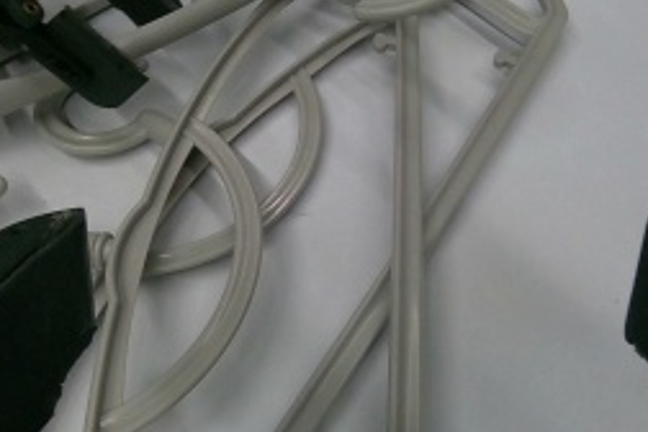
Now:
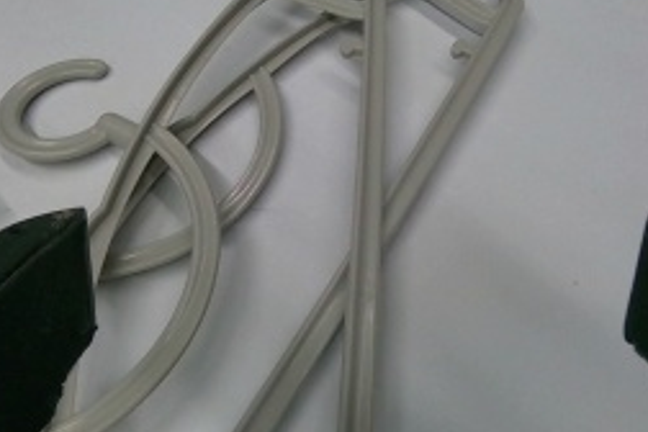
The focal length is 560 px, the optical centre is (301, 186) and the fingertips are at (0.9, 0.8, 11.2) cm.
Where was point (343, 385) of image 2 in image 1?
[390, 385]
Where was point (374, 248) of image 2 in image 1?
[416, 253]
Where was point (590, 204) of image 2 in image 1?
[630, 221]
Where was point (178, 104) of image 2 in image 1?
[219, 102]
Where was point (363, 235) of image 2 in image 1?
[405, 240]
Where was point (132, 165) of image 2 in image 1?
[171, 162]
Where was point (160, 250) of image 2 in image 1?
[202, 249]
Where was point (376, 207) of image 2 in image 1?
[417, 211]
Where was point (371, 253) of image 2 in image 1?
[413, 257]
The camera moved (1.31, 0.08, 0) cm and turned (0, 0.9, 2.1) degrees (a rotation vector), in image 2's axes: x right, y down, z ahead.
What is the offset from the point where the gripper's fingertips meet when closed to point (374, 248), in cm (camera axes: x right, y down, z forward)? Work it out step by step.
Match in image 1: (416, 253)
Lens distortion: small
With the camera's turn undone = (416, 253) rotated by (0, -0.9, -2.1) degrees = (409, 249)
Shift in x = 409 - 374 = 35 px
Pixels from centre = 409 - 301 = 108 px
Depth = (focal length × move right - pixels from centre × move ahead) / shift = (560 × 1.31 - 108 × 0) / 35 = (733.6 - 0) / 35 = 733.6 / 35 = 21.0 cm
Right of the camera = (x - centre x) × depth / focal length = (374 - 301) × 21.0 / 560 = 2.7 cm
Down from the camera = (y - centre y) × depth / focal length = (248 - 186) × 21.0 / 560 = 2.3 cm
From the fingertips = (right, down, depth) - fingertips = (2.7, 2.3, 21.0) - (0.9, 0.8, 11.2) = (1.8, 1.5, 9.8) cm
Between the fingers? no
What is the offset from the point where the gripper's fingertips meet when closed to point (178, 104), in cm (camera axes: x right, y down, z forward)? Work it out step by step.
Match in image 1: (219, 102)
Lens distortion: small
With the camera's turn undone = (219, 102) rotated by (0, -0.9, -2.1) degrees = (207, 105)
Shift in x = 207 - 178 = 29 px
Pixels from centre = 207 - 301 = -94 px
Depth = (focal length × move right - pixels from centre × move ahead) / shift = (560 × 1.31 - (-94) × 0) / 29 = (733.6 - 0) / 29 = 733.6 / 29 = 25.3 cm
Right of the camera = (x - centre x) × depth / focal length = (178 - 301) × 25.3 / 560 = -5.6 cm
Down from the camera = (y - centre y) × depth / focal length = (104 - 186) × 25.3 / 560 = -3.7 cm
From the fingertips = (right, down, depth) - fingertips = (-5.6, -3.7, 25.3) - (0.9, 0.8, 11.2) = (-6.5, -4.5, 14.1) cm
Between the fingers? no
